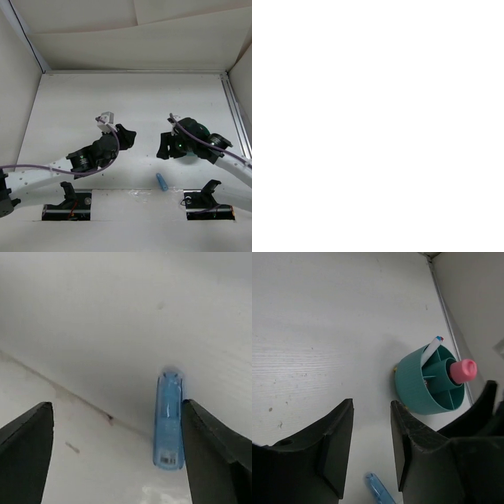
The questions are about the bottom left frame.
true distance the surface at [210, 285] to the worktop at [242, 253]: 0.031 metres
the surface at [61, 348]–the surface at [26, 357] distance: 0.046 metres
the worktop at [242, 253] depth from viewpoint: 0.240 metres
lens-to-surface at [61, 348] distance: 0.332 metres
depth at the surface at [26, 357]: 0.354 metres
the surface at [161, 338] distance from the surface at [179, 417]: 0.066 metres
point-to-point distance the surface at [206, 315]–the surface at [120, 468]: 0.170 metres
